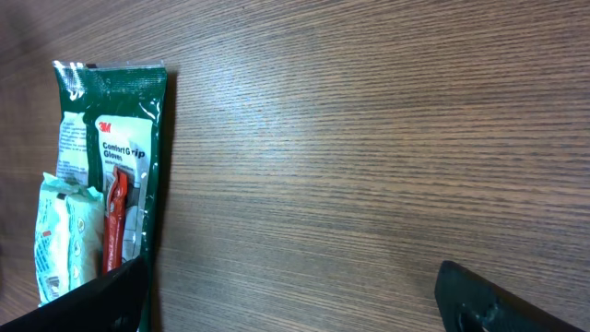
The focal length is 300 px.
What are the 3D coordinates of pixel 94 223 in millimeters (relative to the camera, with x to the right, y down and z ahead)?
(-155, 46, 233)

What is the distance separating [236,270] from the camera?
0.209 metres

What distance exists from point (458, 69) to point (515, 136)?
4.1 cm

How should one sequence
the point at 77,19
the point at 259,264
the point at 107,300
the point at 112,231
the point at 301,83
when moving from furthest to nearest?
the point at 77,19 > the point at 112,231 > the point at 259,264 > the point at 301,83 > the point at 107,300

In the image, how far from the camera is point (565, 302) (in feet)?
0.430

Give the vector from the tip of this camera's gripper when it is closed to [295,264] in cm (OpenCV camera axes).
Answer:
(0.2, 2.7, 9.4)

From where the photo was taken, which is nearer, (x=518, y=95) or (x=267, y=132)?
(x=518, y=95)

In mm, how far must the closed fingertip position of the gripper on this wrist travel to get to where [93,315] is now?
53

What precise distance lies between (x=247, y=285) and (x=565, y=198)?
18.2 cm

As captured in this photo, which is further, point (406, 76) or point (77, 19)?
point (77, 19)

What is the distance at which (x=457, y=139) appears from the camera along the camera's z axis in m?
0.145

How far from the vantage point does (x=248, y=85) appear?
19.5 cm

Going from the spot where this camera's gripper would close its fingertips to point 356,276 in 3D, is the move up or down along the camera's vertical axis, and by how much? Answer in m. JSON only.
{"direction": "down", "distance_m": 0.029}

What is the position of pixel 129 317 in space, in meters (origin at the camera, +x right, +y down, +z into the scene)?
(-0.047, 0.044, 0.085)

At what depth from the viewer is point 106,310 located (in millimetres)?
75

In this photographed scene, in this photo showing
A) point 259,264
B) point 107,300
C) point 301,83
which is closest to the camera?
point 107,300

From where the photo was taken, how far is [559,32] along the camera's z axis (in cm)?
12.6

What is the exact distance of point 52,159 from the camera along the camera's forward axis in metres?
0.303

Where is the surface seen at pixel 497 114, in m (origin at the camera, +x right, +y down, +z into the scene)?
(0.095, -0.024, 0.138)

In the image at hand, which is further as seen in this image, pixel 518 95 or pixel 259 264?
pixel 259 264

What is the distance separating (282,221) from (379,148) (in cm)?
7.6

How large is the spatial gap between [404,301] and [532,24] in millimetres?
146

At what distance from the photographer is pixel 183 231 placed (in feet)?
0.750

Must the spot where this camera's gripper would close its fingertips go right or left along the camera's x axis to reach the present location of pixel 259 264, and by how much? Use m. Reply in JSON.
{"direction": "left", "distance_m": 0.022}

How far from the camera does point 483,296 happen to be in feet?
0.237

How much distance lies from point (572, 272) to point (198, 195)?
0.698ft
